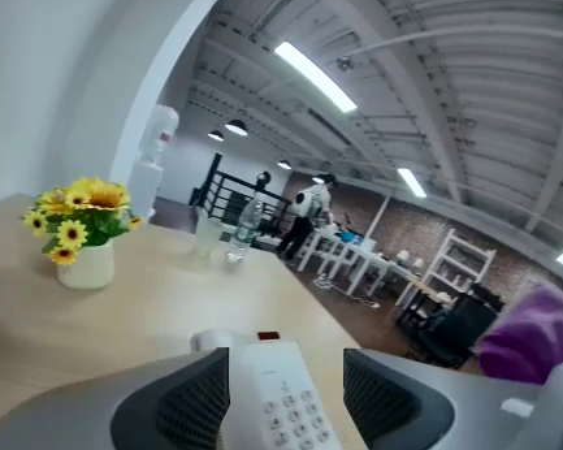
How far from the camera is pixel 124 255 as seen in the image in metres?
0.380

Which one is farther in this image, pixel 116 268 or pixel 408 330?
pixel 408 330

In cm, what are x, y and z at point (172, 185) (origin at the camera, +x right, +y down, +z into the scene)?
(-303.0, -118.1, 514.2)

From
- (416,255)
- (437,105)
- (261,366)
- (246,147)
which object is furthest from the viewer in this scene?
(246,147)

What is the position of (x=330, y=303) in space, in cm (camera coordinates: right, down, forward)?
(69.6, 108.4, 253.5)

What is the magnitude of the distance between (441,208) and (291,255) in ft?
12.209

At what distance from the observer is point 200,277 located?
1.480 feet

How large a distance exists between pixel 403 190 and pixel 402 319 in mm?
3355

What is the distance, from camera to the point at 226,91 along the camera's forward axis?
4088 mm

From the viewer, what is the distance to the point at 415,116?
98.49 inches

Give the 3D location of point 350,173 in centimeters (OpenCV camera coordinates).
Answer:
(214.0, -165.0, 600.9)

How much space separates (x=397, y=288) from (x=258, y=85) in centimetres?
534.4

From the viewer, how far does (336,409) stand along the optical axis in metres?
0.227

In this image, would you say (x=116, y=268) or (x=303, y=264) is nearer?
(x=116, y=268)

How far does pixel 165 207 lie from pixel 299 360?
14.464 feet

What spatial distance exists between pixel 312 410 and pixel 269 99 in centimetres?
508.7

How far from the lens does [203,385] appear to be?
5.9 cm

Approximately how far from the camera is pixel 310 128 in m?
4.683

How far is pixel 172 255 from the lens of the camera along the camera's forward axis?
483 mm

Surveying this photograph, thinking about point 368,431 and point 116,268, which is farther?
point 116,268

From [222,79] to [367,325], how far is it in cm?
550.9

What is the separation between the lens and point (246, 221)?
62.8cm

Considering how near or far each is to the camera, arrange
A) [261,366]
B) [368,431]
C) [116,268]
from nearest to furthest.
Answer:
[368,431], [261,366], [116,268]
